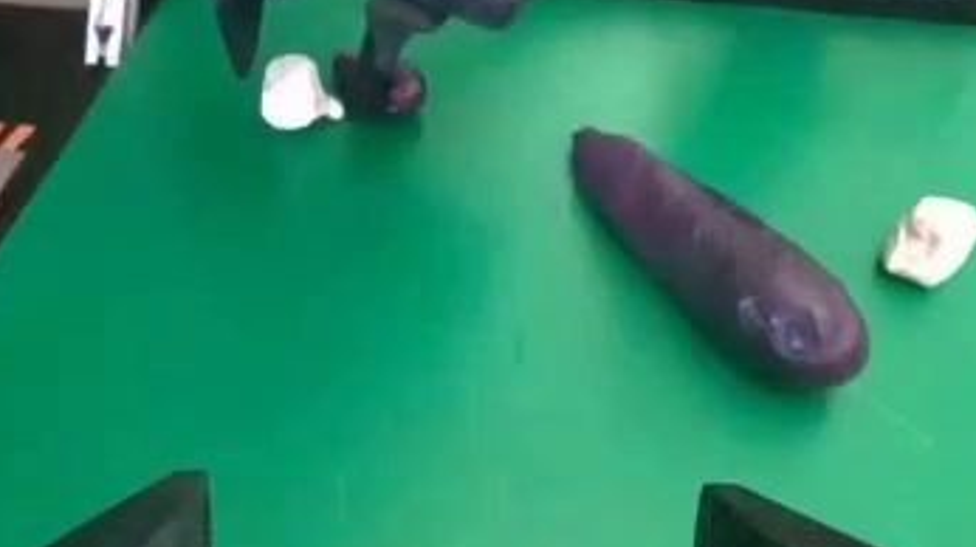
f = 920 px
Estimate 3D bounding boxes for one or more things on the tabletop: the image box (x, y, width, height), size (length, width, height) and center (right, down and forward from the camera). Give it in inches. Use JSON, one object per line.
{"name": "small purple eggplant", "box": [573, 130, 296, 259], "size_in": [6.0, 1.4, 1.5], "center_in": [3.1, -0.3, 14.7]}

